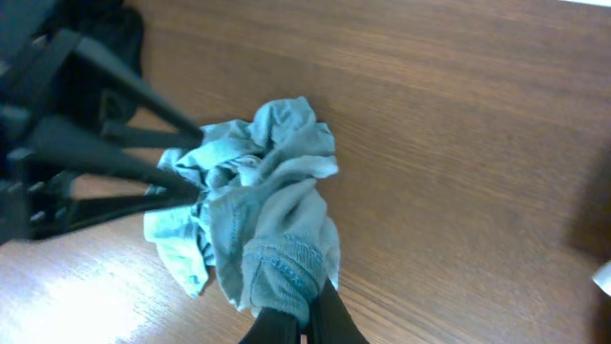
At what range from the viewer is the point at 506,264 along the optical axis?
0.322 m

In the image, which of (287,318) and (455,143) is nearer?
(287,318)

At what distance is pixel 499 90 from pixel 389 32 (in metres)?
0.153

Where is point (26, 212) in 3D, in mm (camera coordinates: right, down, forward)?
(-116, 17, 128)

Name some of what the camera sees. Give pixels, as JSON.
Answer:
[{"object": "cloth", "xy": [278, 240]}]

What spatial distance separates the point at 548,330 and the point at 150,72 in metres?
0.613

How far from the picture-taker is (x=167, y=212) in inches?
15.36

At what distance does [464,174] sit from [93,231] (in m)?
0.520

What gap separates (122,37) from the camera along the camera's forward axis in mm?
490

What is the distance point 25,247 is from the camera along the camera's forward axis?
1.613 feet

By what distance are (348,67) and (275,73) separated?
10.3 centimetres

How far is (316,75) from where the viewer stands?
1.381 feet

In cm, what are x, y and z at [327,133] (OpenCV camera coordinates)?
(3.1, -4.7, 38.6)

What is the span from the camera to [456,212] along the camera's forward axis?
1.128 ft

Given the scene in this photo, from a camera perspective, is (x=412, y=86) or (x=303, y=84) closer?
(x=412, y=86)

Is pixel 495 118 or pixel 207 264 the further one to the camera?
pixel 207 264

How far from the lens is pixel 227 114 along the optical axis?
17.49 inches

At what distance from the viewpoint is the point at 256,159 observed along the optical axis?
0.377 meters
